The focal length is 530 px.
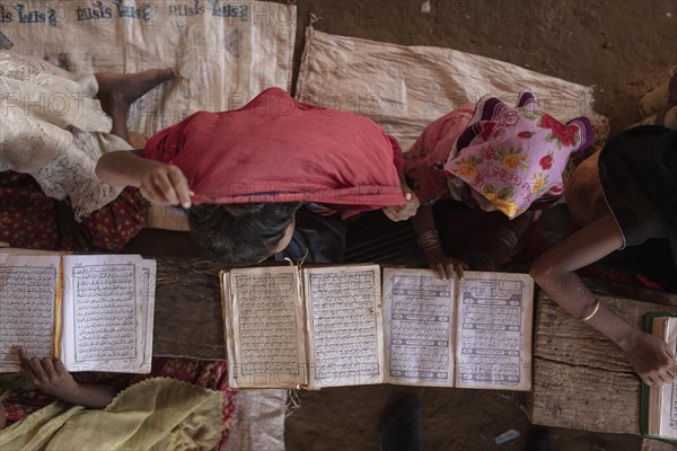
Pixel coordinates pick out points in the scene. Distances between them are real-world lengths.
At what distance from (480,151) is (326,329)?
0.62 meters

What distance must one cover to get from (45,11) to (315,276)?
1467 mm

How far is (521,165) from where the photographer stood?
3.86 feet

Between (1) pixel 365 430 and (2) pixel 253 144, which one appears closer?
(2) pixel 253 144

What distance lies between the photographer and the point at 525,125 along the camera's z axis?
3.93ft

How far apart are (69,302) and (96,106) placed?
2.14ft

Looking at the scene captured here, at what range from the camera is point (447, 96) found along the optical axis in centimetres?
196

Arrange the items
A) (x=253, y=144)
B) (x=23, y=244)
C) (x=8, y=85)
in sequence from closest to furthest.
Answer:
(x=253, y=144)
(x=8, y=85)
(x=23, y=244)

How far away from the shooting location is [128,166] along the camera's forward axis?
1.13 meters

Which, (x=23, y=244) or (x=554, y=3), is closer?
(x=23, y=244)

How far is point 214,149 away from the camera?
105 cm

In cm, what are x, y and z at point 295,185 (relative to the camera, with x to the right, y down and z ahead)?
(-9, -8, 108)

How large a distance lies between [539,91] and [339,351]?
1.24 m

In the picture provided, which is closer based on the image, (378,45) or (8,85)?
(8,85)

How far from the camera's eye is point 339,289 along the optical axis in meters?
1.44

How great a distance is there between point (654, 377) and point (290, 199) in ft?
3.54

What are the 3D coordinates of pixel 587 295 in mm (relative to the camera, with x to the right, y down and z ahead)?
(652, 185, 1382)

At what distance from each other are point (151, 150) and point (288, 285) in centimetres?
50

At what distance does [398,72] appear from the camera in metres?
1.98

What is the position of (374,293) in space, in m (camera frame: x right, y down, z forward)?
(0.10, 0.19, 1.45)

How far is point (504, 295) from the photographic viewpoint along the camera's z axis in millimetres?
1452

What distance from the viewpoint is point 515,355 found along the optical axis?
4.79 feet

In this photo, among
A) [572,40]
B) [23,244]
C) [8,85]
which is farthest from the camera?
[572,40]
